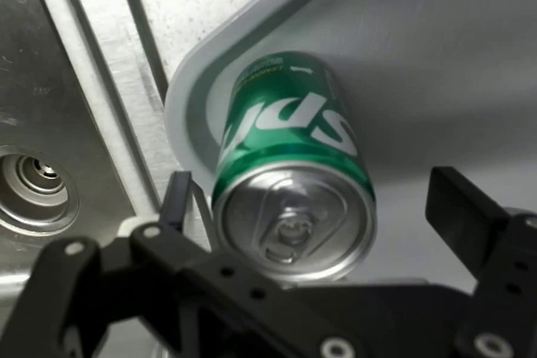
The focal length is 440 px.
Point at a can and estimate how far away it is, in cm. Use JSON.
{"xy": [292, 198], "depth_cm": 13.9}
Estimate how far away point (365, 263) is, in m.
0.290
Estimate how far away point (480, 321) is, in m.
0.074
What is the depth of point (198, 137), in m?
0.242
